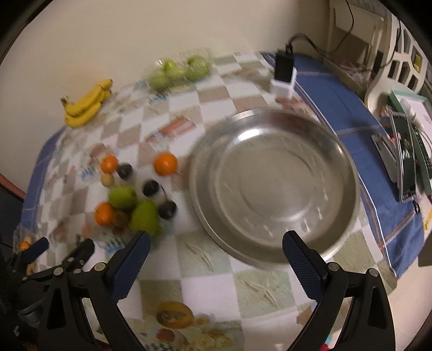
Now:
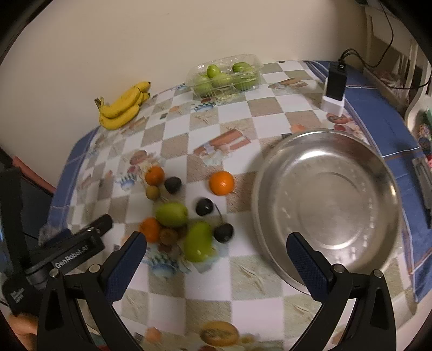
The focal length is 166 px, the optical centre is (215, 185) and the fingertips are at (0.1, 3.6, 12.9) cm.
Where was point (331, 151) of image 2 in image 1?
[276, 128]
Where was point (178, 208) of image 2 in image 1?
[126, 190]
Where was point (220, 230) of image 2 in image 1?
[163, 207]
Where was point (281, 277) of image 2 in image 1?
[227, 251]
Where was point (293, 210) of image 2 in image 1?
[236, 185]
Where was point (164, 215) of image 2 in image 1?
[113, 198]
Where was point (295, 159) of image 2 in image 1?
[237, 138]
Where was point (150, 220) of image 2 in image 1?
[104, 205]
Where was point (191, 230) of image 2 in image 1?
[136, 210]
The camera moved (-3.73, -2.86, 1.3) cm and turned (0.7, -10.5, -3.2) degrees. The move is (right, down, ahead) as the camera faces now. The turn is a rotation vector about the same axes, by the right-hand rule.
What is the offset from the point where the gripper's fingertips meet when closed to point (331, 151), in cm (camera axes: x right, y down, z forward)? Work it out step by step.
In image 1: (276, 128)
Lens distortion: too large to triangulate
Depth by eye ≈ 21.4 cm
Right of the camera ≈ 18.7 cm
Down from the camera ≈ -5.6 cm
Offset = (right, down, depth) − fingertips = (18.7, -5.6, 21.4) − (0.1, 3.6, 12.9) = (18.6, -9.2, 8.5) cm
Would closing now pinch that exact spot? no
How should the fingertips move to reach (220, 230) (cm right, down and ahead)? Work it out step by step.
In image 1: (163, 207)
Lens distortion: too large to triangulate
Depth by eye ≈ 20.6 cm
Right of the camera = (x − centre x) × depth / focal length = (220 − 215) × 20.6 / 166 = 0.6 cm
Down from the camera = (y − centre y) × depth / focal length = (230 − 185) × 20.6 / 166 = 5.6 cm
Offset = (right, down, depth) − fingertips = (0.6, 5.6, 20.6) − (0.1, 3.6, 12.9) = (0.5, 2.0, 7.7) cm
Would closing now pinch that exact spot? no
